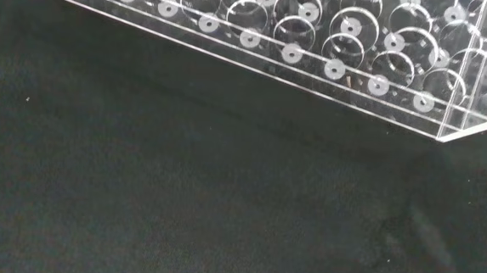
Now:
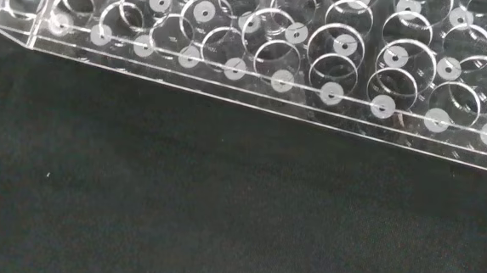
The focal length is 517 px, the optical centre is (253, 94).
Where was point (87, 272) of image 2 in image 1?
[58, 188]
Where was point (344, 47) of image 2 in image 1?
[308, 14]
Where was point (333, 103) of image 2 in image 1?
[293, 61]
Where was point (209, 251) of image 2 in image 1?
[170, 179]
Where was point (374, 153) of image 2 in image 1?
[323, 107]
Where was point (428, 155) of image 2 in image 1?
[368, 114]
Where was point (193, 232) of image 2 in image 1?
[157, 162]
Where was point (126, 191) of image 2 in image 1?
[99, 120]
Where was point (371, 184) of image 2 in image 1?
[317, 134]
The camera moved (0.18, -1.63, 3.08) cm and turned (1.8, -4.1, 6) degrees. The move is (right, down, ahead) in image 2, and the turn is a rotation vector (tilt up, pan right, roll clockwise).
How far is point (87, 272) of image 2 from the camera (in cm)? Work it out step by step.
Same point in image 1: (58, 188)
Lens distortion: small
Without the rotation = (58, 188) rotated by (-1.8, 4.1, -6) degrees = (109, 220)
Disparity in y = 220 - 272 = -52 px
Pixels from centre = 220 - 94 = 126 px
Depth = (focal length * move down - pixels from centre * move ahead) / disparity = (517 * (-1.63) - 126 * 3.08) / (-52) = (-842.71 - 388.08) / (-52) = -1230.79 / (-52) = 23.7 cm
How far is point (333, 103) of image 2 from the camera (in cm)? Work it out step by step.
Same point in image 1: (293, 61)
Lens distortion: small
Without the rotation = (293, 61) rotated by (-1.8, 4.1, -6) degrees = (327, 71)
Disparity in y = 71 - 103 = -32 px
Pixels from centre = 71 - 94 = -23 px
Depth = (focal length * move down - pixels from centre * move ahead) / disparity = (517 * (-1.63) - (-23) * 3.08) / (-32) = (-842.71 - (-70.84)) / (-32) = -771.87 / (-32) = 24.1 cm
